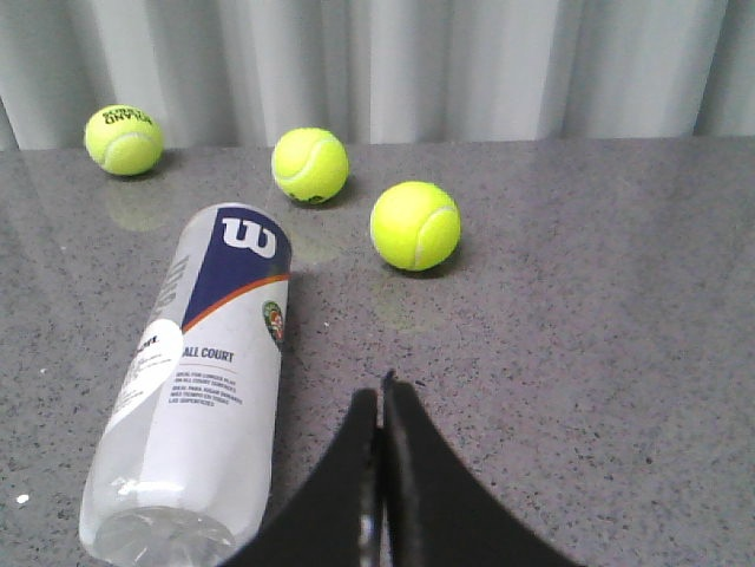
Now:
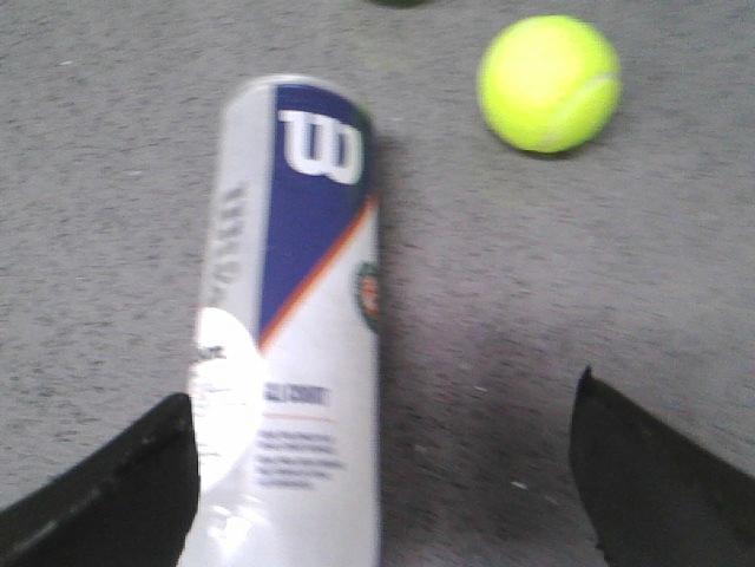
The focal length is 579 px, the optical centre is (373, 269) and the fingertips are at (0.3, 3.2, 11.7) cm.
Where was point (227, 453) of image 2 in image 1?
[149, 388]
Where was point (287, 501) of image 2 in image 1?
[192, 410]
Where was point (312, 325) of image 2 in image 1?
[226, 318]
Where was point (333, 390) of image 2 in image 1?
[237, 355]
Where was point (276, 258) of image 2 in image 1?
[204, 283]
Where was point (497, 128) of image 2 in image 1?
[381, 250]
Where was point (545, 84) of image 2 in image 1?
[407, 211]
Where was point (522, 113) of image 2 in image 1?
[395, 233]
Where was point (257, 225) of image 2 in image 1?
[193, 271]
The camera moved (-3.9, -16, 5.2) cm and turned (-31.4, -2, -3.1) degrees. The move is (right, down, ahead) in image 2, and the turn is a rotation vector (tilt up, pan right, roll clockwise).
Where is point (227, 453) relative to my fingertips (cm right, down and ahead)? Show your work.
Same point in image 1: (149, 388)
Lens distortion: small
Corrected for the turn = (149, 388) rotated by (31.4, 2, 3.1) degrees = (165, 49)
Shift in y = 49 − 453 = -404 px
Pixels from centre = 49 − 269 = -220 px
Depth = (focal length × move down − pixels from centre × move ahead) / shift = (579 × (-16) − (-220) × 5.2) / (-404) = (-9264 − (-1144)) / (-404) = -8120 / (-404) = 20.1 cm
Right of the camera = (x − centre x) × depth / focal length = (227 − 373) × 20.1 / 579 = -5.1 cm
Down from the camera = (y − centre y) × depth / focal length = (453 − 269) × 20.1 / 579 = 6.4 cm
Offset = (right, down, depth) − fingertips = (-5.1, 6.4, 20.1) − (0.3, 3.2, 11.7) = (-5.4, 3.2, 8.4) cm
Between the fingers? no
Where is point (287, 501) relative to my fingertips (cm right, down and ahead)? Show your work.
Same point in image 1: (192, 410)
Lens distortion: small
Corrected for the turn = (192, 410) rotated by (31.4, 2, 3.1) degrees = (212, 74)
Shift in y = 74 − 501 = -427 px
Pixels from centre = 74 − 269 = -195 px
Depth = (focal length × move down − pixels from centre × move ahead) / shift = (579 × (-16) − (-195) × 5.2) / (-427) = (-9264 − (-1014)) / (-427) = -8250 / (-427) = 19.3 cm
Right of the camera = (x − centre x) × depth / focal length = (287 − 373) × 19.3 / 579 = -2.9 cm
Down from the camera = (y − centre y) × depth / focal length = (501 − 269) × 19.3 / 579 = 7.7 cm
Offset = (right, down, depth) − fingertips = (-2.9, 7.7, 19.3) − (0.3, 3.2, 11.7) = (-3.2, 4.5, 7.6) cm
Between the fingers? no
